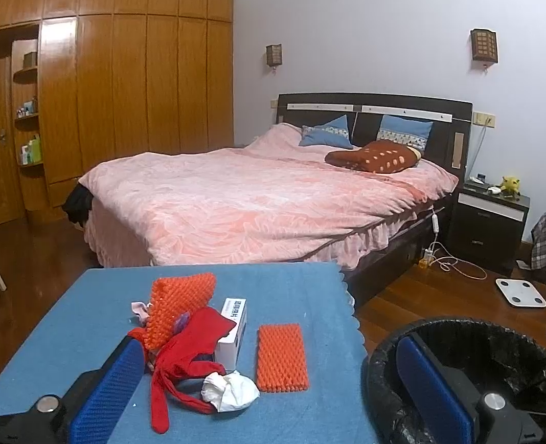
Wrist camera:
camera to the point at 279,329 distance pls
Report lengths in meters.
around 0.460 m
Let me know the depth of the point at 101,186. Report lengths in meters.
around 1.383 m
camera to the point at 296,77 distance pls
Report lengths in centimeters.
around 290.7 cm
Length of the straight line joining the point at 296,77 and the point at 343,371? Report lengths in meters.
around 3.020 m
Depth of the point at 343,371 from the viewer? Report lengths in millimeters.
around 385 mm
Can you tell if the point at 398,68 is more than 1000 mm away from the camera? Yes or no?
yes
